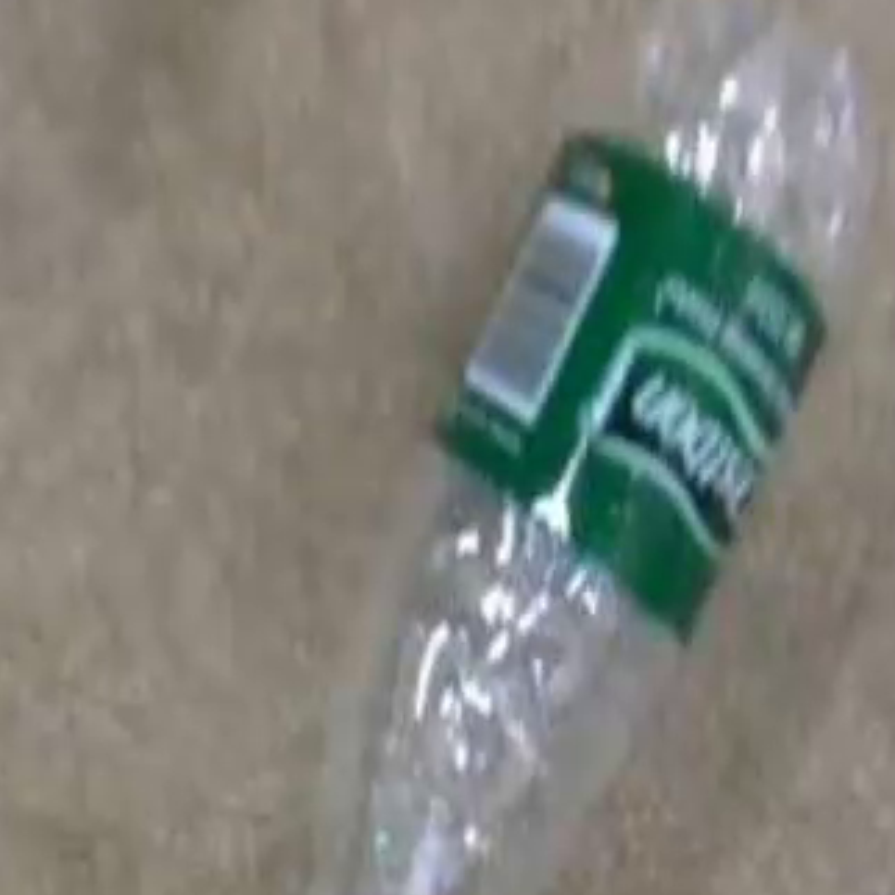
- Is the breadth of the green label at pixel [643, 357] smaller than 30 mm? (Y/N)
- N
